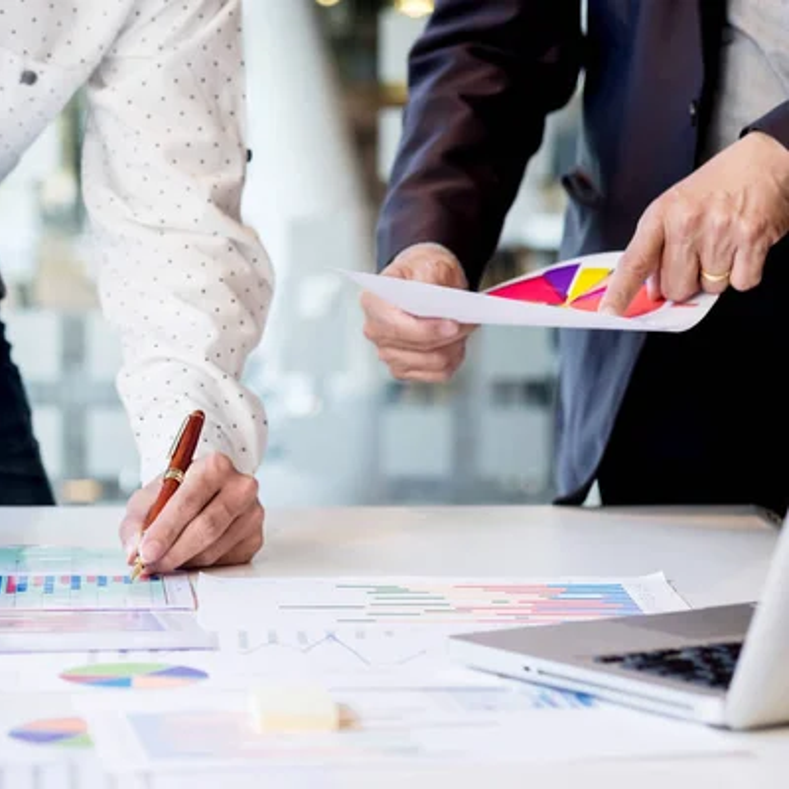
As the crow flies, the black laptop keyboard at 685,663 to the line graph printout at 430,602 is 0.23 meters.
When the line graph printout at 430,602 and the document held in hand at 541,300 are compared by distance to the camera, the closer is the line graph printout.
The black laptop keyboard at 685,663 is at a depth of 1.20 meters.
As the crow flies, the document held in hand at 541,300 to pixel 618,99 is 0.32 meters.
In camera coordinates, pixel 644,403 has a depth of 1.89 meters.
